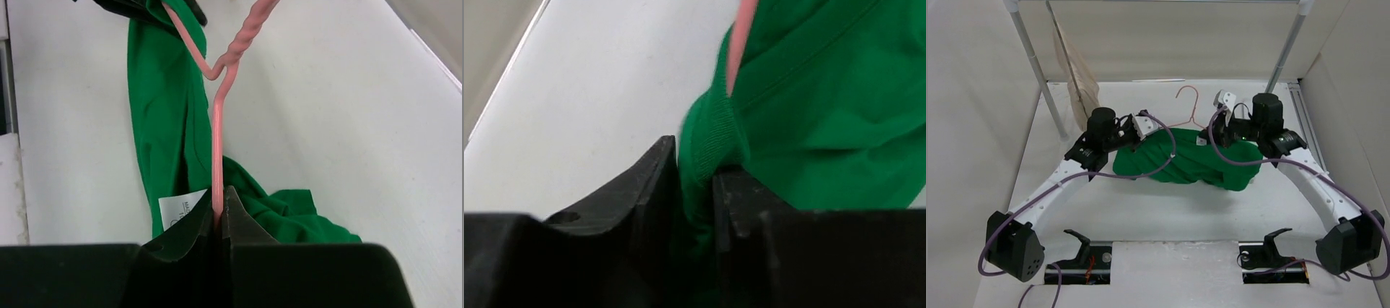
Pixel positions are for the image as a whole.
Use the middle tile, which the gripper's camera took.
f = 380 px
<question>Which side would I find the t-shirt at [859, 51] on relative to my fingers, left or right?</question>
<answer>right</answer>
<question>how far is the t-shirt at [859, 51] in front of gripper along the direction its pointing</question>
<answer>1.3 inches</answer>
